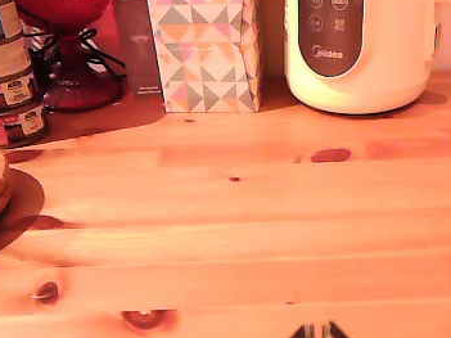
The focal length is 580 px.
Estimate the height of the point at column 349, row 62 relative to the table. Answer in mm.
54 millimetres
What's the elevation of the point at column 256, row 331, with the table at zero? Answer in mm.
0 millimetres
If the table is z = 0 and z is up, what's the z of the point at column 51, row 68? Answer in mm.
35 millimetres
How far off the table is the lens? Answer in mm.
231 millimetres
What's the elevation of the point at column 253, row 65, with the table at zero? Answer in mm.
44 millimetres
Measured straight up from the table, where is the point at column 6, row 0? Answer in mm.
129 millimetres
